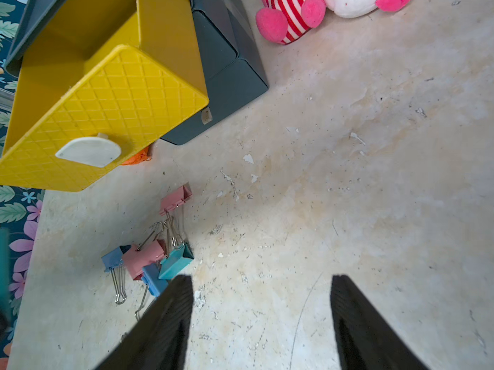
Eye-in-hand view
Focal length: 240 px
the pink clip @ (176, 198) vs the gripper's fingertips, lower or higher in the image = Higher.
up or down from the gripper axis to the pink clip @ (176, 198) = Down.
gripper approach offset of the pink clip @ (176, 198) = 227 mm.
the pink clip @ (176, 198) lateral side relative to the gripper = Left.
